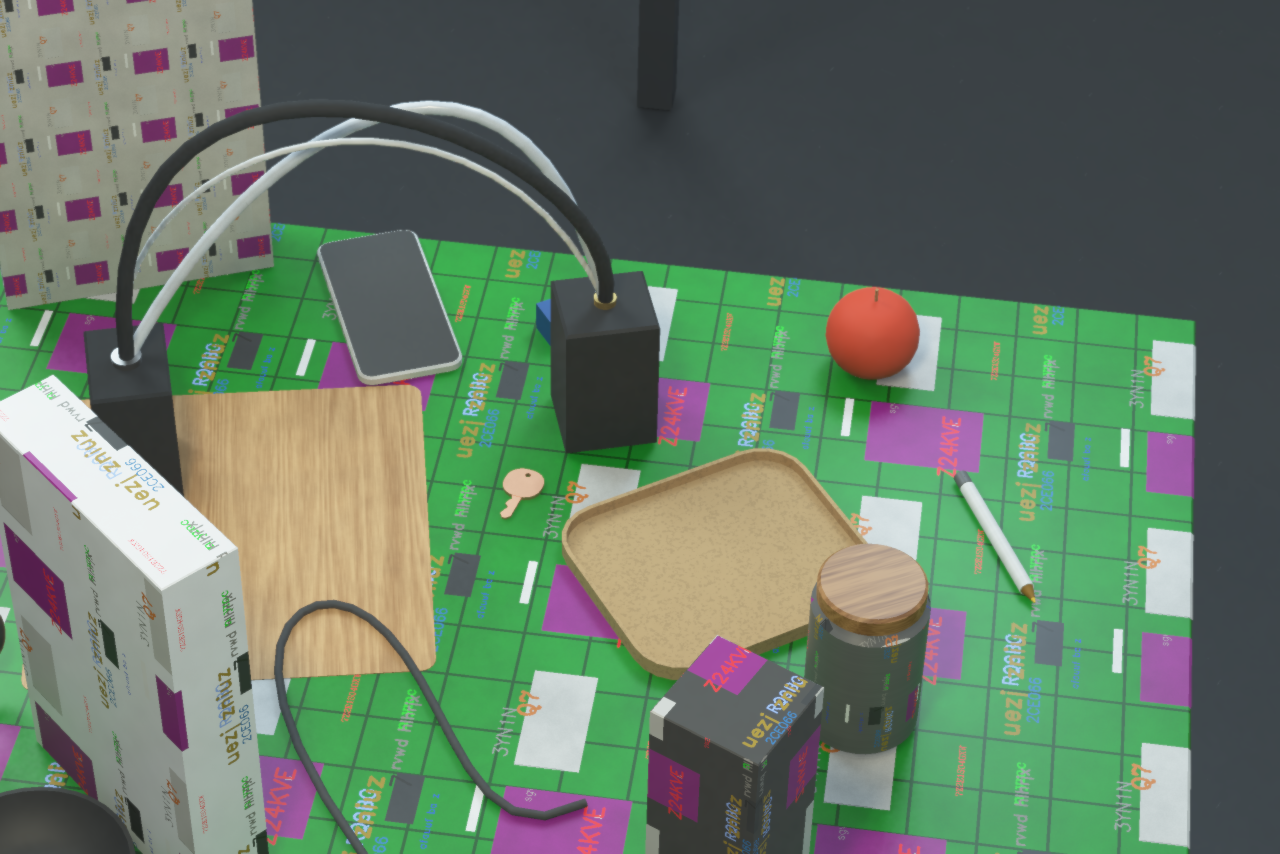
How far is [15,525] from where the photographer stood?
69.55 inches

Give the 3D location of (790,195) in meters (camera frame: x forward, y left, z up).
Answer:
(3.534, -0.176, 0.270)

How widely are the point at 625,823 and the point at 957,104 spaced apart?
6.351 ft

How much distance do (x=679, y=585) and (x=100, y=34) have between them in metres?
0.550

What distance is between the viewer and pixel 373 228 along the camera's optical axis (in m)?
3.475

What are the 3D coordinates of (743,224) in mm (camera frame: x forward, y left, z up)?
(3494, -119, 233)

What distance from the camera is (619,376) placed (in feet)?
6.830

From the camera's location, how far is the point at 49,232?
7.175 feet

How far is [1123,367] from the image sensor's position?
2203 millimetres

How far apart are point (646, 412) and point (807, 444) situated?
0.390ft

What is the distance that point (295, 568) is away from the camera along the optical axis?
2038mm

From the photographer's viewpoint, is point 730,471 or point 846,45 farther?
point 846,45

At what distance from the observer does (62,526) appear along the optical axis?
1705 millimetres

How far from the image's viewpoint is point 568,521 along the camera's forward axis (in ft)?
6.757

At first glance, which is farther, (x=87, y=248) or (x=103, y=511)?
(x=87, y=248)

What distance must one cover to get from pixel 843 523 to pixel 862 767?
8.30 inches

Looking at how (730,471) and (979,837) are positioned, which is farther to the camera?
(730,471)
